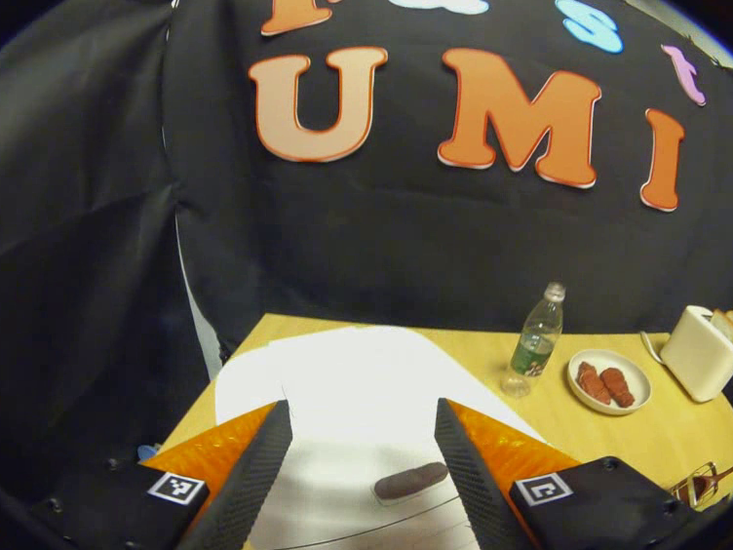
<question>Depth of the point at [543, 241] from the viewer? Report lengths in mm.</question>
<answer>About 546 millimetres</answer>
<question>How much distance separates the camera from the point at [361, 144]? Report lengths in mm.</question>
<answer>About 541 millimetres</answer>
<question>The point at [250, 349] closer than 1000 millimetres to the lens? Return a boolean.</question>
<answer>True</answer>
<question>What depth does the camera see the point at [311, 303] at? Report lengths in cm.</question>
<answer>About 74.2 centimetres</answer>
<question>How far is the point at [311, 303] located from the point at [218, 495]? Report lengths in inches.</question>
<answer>About 27.0 inches</answer>
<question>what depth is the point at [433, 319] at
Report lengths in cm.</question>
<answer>About 67.6 centimetres</answer>
